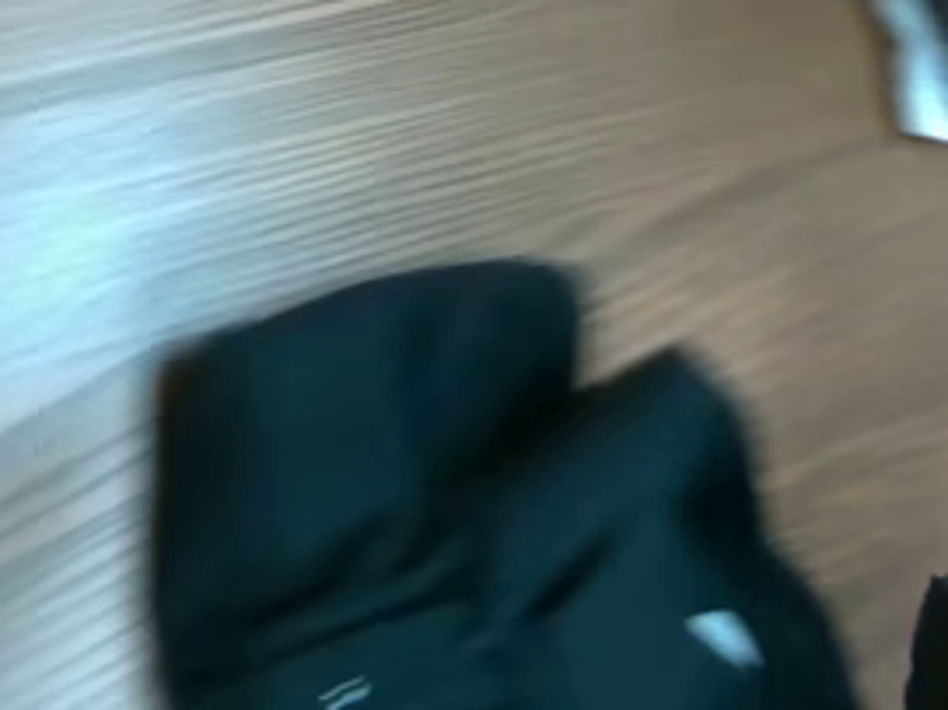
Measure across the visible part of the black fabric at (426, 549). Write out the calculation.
True size ≈ 20.9 cm
Opposite edges: (155, 549), (767, 549)
Size in the image = 767 - 155 = 612 px
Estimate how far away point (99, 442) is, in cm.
35.7
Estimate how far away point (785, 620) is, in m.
0.388
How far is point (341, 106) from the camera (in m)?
0.403
